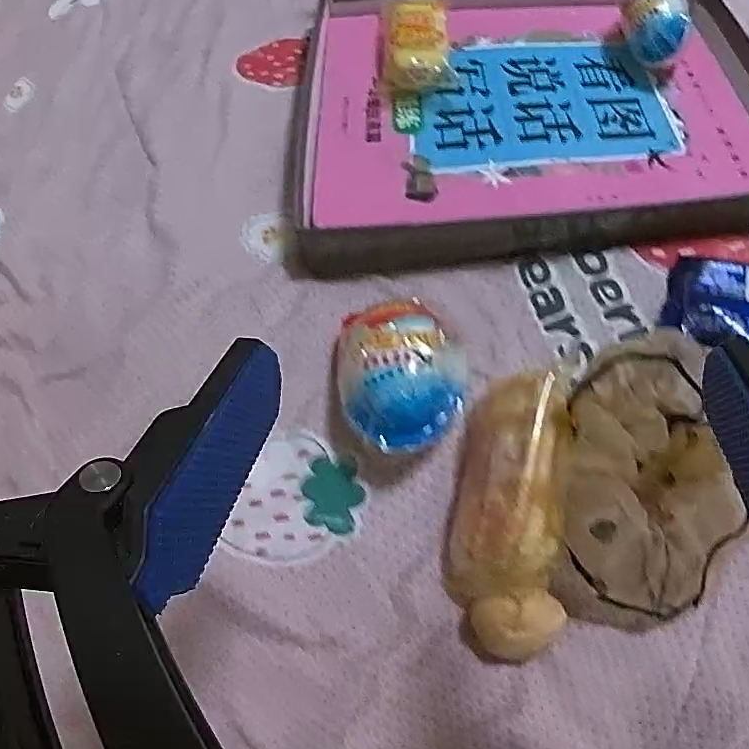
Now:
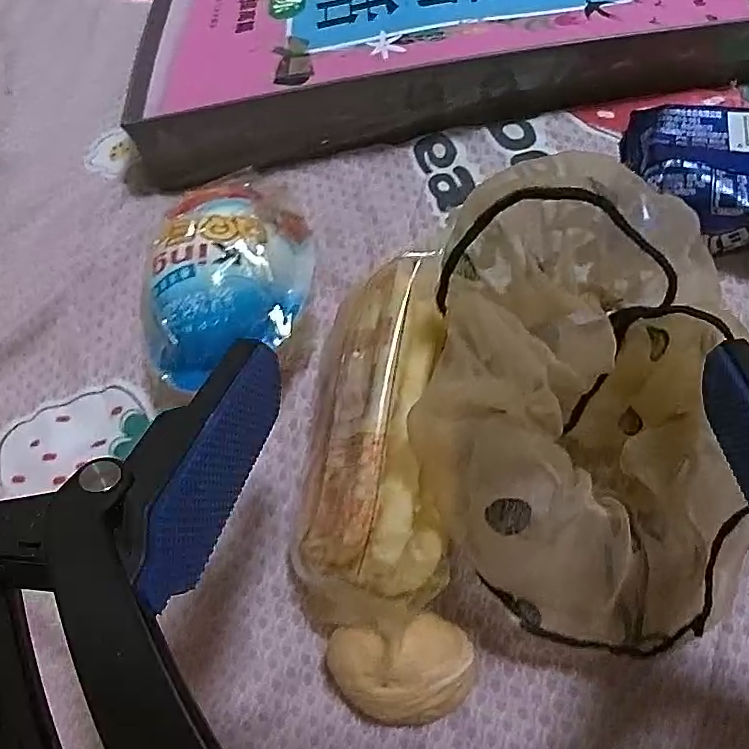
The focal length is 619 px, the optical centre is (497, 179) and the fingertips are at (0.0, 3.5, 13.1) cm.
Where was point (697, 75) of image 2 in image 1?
[727, 223]
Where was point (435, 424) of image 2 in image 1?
[560, 476]
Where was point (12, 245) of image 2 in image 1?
[180, 310]
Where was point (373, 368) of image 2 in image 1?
[524, 439]
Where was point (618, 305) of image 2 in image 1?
[671, 412]
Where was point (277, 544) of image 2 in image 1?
[432, 547]
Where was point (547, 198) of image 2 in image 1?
[644, 358]
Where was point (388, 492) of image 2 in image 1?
[532, 513]
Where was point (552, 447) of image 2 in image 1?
[628, 492]
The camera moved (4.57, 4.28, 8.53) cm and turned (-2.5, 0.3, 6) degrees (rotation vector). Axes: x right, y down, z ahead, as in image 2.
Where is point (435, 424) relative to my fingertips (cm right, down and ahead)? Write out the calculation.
Match in image 1: (560, 476)
Lens distortion: too large to triangulate
Estimated depth ≈ 11.6 cm
Right of the camera ≈ -1.2 cm
Down from the camera ≈ 4.9 cm
From the fingertips = (right, down, depth) - fingertips = (-1.2, 4.9, 11.6) - (0.0, 3.5, 13.1) = (-1.2, 1.4, -1.5) cm
Between the fingers? yes
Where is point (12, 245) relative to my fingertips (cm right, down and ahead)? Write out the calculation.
Match in image 1: (180, 310)
Lens distortion: too large to triangulate
Estimated depth ≈ 19.4 cm
Right of the camera ≈ -19.8 cm
Down from the camera ≈ 2.7 cm
From the fingertips = (right, down, depth) - fingertips = (-19.8, 2.7, 19.4) - (0.0, 3.5, 13.1) = (-19.8, -0.8, 6.3) cm
Between the fingers? no
